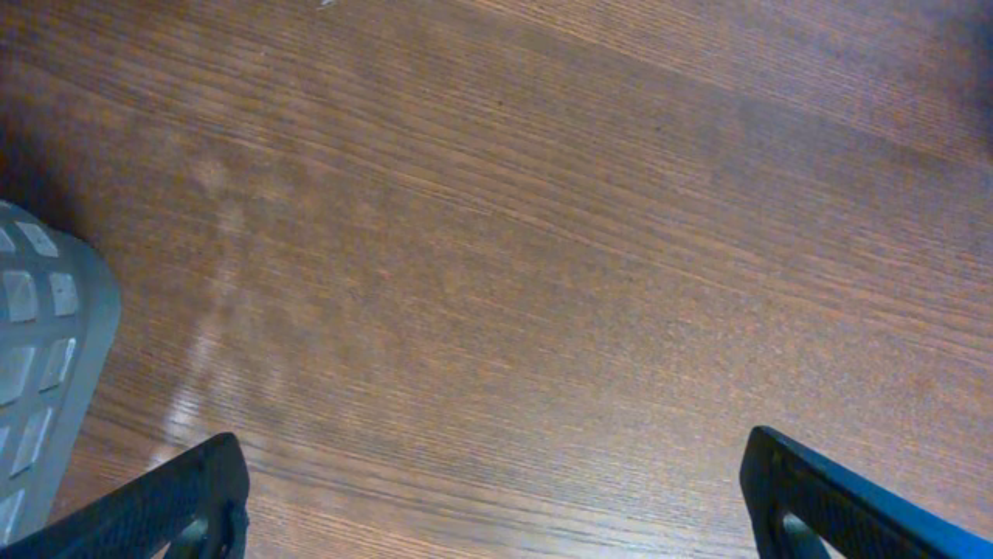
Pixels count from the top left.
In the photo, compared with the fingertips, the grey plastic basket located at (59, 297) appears higher.
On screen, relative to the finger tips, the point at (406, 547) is lower.
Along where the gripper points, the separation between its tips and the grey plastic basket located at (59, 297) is 10.8 cm.
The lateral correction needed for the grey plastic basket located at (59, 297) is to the left.
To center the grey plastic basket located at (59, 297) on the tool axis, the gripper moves 17.8 cm to the left and 2.3 cm down.
